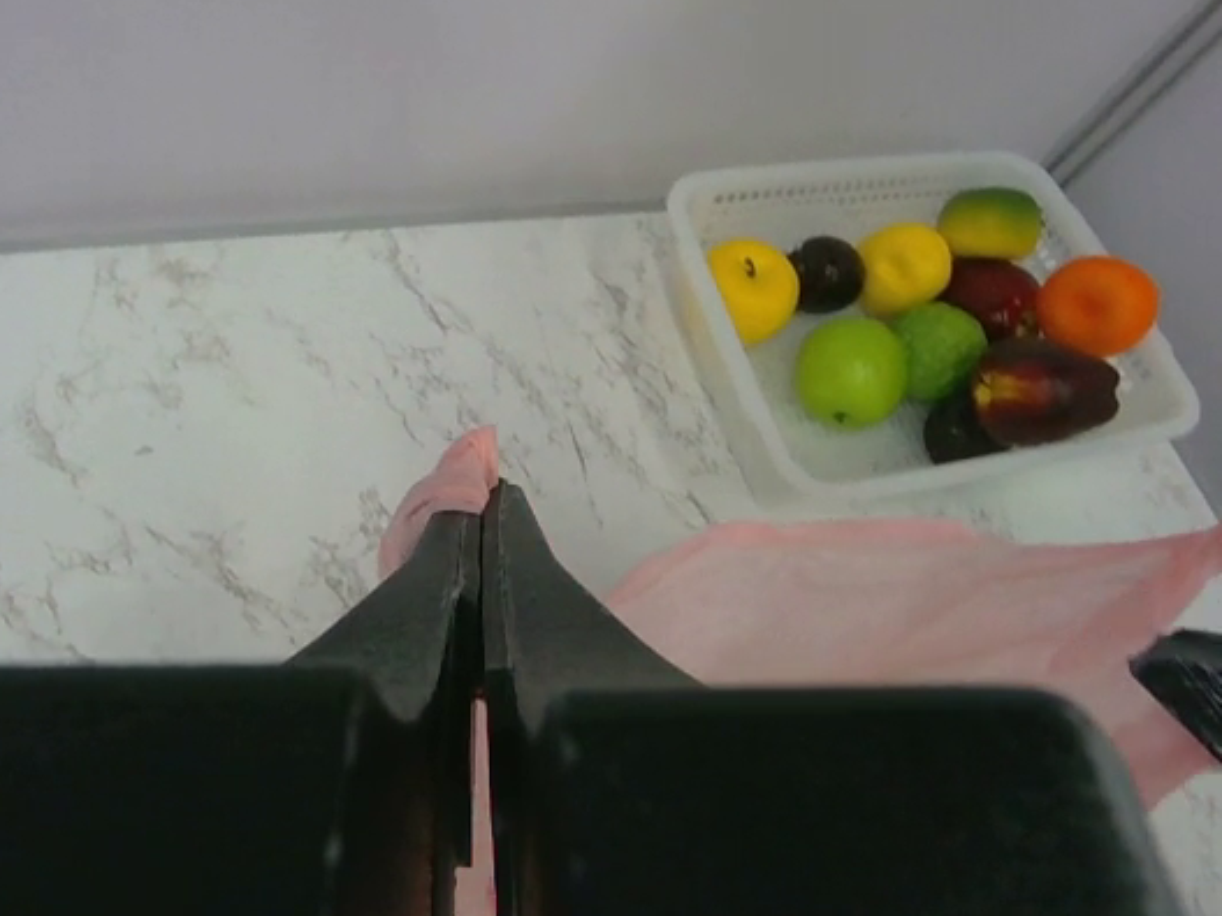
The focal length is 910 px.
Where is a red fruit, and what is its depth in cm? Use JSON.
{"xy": [993, 291], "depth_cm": 70.0}
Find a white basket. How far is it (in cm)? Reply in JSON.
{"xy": [905, 188], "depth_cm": 73.0}
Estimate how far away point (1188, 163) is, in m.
0.780
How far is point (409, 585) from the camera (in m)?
0.100
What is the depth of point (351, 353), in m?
0.663
